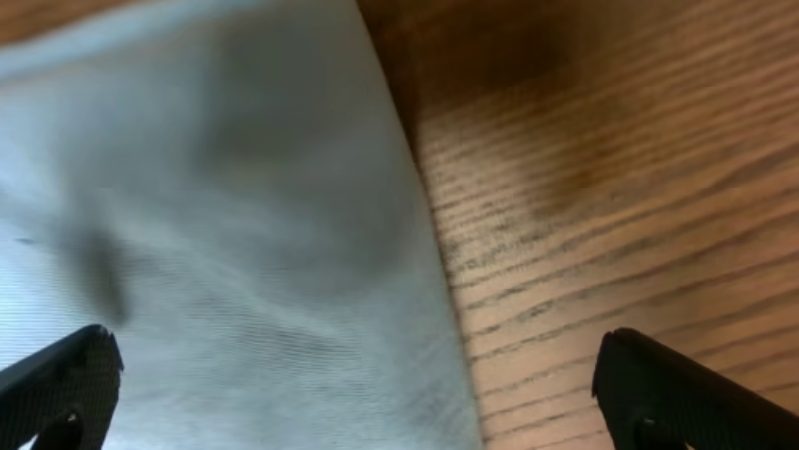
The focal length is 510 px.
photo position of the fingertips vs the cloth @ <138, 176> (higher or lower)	lower
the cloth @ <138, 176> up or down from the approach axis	up
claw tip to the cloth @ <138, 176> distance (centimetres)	6
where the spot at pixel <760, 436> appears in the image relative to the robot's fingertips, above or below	below
